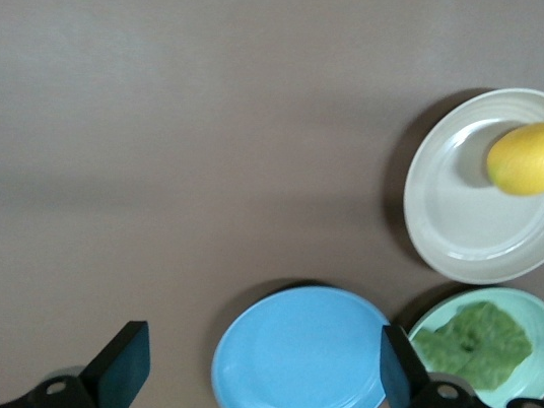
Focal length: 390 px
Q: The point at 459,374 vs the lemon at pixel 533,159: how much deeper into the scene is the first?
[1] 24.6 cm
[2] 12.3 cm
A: [2] 12.3 cm
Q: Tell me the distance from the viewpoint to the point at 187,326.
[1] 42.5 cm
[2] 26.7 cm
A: [1] 42.5 cm
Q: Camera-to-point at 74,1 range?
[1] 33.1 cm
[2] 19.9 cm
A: [1] 33.1 cm
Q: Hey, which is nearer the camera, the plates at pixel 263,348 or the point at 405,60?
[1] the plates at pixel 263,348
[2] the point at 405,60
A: [2] the point at 405,60
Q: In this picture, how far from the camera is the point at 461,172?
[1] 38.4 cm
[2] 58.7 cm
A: [1] 38.4 cm
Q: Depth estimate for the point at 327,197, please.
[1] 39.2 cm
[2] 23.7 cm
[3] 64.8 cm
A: [1] 39.2 cm
